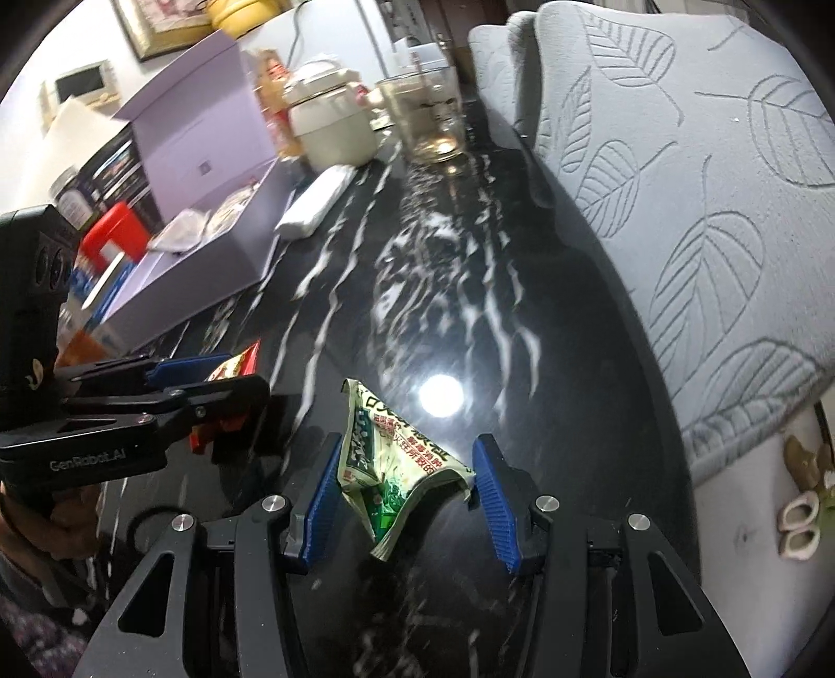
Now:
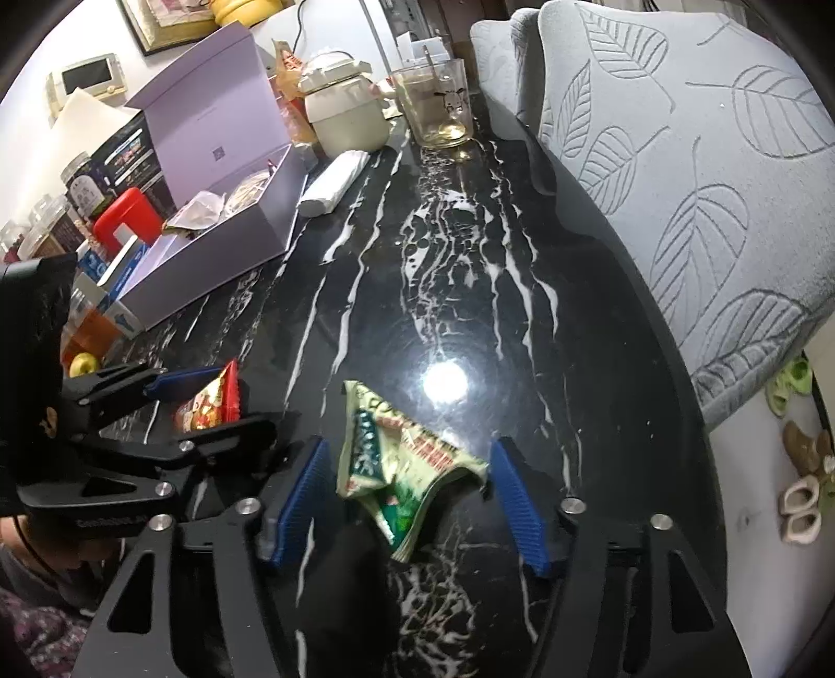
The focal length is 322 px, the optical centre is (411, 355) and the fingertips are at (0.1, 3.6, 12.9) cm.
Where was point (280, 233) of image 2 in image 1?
[256, 260]
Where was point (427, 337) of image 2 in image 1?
[393, 390]
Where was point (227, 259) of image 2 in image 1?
[206, 286]
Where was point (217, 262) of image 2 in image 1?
[197, 286]
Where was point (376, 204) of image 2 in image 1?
[355, 228]
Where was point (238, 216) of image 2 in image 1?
[219, 238]
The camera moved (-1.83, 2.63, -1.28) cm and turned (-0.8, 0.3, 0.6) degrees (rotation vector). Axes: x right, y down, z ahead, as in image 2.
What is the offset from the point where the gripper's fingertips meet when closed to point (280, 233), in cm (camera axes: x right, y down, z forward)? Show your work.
Same point in image 1: (256, 260)
Lens distortion: too large to triangulate
Depth: about 26.5 cm
Right of the camera: about -12.1 cm
Down from the camera: about -11.3 cm
From the fingertips = (right, down, depth) - fingertips = (-12.1, -11.3, 26.5) - (0.1, 3.6, 12.9) = (-12.2, -14.9, 13.6) cm
Between the fingers? no
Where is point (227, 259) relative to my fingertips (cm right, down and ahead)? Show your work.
Same point in image 1: (206, 286)
Lens distortion: too large to triangulate
Depth: about 26.2 cm
Right of the camera: about -17.6 cm
Down from the camera: about -9.2 cm
From the fingertips = (right, down, depth) - fingertips = (-17.6, -9.2, 26.2) - (0.1, 3.6, 12.9) = (-17.7, -12.8, 13.3) cm
Between the fingers? no
